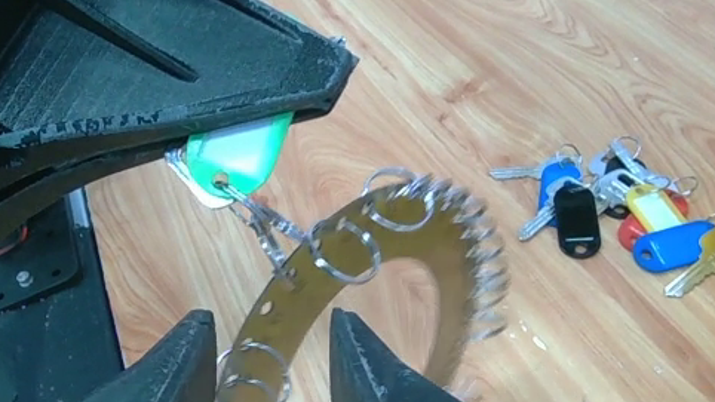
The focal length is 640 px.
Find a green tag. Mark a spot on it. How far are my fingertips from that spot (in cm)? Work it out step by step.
Where the fingertips would meet: at (248, 328), depth ≈ 14.9 cm
Green tag: at (235, 152), depth ≈ 14.9 cm
Forward = object depth - fingertip depth = 14.9 - 14.9 = 0.0 cm
Right of the fingertips ≈ -0.3 cm
Down from the fingertips ≈ -4.1 cm
Straight-line distance = √(forward² + right² + down²) = √(0.0² + (-0.3)² + (-4.1)²) = 4.1 cm
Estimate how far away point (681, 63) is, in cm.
42.7
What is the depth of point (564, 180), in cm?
37.9
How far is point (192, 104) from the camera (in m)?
0.147
